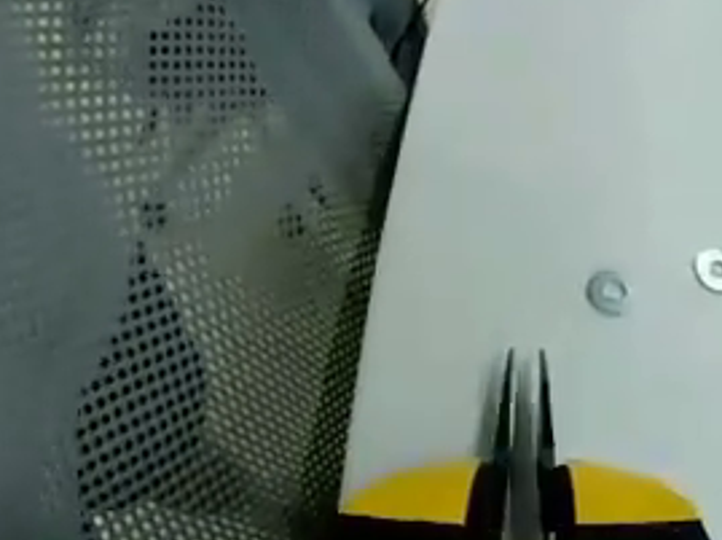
Tell me which of pixel (x=551, y=189) and the tweezers at pixel (x=516, y=409) is more distant from the lens. Answer in a sentence.
Comparing pixel (x=551, y=189) with the tweezers at pixel (x=516, y=409), the object at greater depth is pixel (x=551, y=189).
ok so pixel (x=242, y=423) and pixel (x=720, y=90), which one is further away from the camera in this shot
Answer in a sentence.
Between pixel (x=242, y=423) and pixel (x=720, y=90), the object deeper in the scene is pixel (x=720, y=90).
Next, the distance between pixel (x=564, y=382) and the tweezers at pixel (x=516, y=409). Give it in mm. Tell me briefly.
Straight-line distance, pixel (x=564, y=382) to the tweezers at pixel (x=516, y=409): 15 mm.
Between pixel (x=216, y=227) and pixel (x=551, y=189), what's the distance? Give it in mm. Answer in a sentence.
A straight line from pixel (x=216, y=227) to pixel (x=551, y=189) would be 105 mm long.
